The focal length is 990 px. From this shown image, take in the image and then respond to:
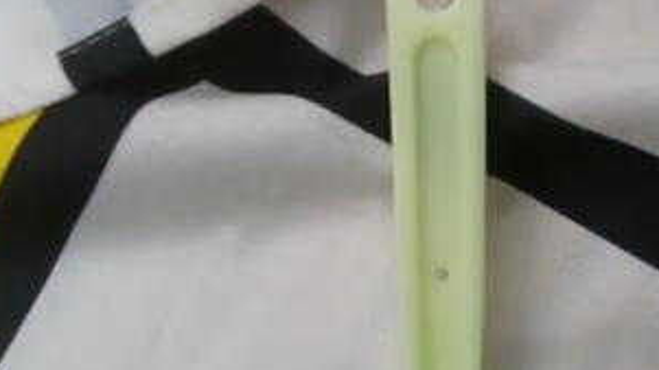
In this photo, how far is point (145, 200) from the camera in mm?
273

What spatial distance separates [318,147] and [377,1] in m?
0.04

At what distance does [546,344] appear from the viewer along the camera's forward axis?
0.26m

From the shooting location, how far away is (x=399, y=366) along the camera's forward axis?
266 millimetres

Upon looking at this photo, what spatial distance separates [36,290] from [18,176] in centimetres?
3.2

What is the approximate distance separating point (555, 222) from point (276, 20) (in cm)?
9.2

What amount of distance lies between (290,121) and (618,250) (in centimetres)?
9.4

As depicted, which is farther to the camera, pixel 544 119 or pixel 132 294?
pixel 132 294

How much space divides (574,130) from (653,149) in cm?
2.2

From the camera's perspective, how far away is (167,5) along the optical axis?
0.849 feet

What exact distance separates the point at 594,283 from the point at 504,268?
25 mm

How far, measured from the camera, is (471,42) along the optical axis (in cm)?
21.2

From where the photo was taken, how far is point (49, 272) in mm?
281

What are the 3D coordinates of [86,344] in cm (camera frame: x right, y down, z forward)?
(-6.5, 4.4, 27.9)

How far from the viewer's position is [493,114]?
258mm

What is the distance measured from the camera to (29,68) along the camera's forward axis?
0.27 metres

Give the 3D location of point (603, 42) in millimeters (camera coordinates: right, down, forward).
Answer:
(73, -39, 261)

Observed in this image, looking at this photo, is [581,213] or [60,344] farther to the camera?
[60,344]

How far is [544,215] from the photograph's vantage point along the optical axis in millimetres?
262

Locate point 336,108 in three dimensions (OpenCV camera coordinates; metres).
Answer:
(0.002, -0.020, 0.263)
